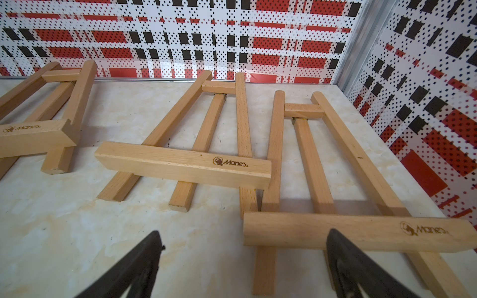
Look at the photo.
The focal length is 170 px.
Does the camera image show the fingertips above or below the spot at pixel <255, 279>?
The fingertips appear above the spot at pixel <255, 279> in the camera image.
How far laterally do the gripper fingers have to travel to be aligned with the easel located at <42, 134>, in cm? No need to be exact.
Something like 23 centimetres left.
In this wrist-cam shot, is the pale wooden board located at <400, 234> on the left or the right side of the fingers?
Hmm, right.
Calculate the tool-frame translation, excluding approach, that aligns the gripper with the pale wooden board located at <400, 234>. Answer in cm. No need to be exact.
It's 13 centimetres right and 3 centimetres down in the gripper's frame.
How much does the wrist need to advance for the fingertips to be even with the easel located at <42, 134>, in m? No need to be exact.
Something like 0.12 metres.
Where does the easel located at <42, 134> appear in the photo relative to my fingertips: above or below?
The easel located at <42, 134> appears above the fingertips in the photo.
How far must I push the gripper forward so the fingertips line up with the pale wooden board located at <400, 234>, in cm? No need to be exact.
Close to 3 centimetres.
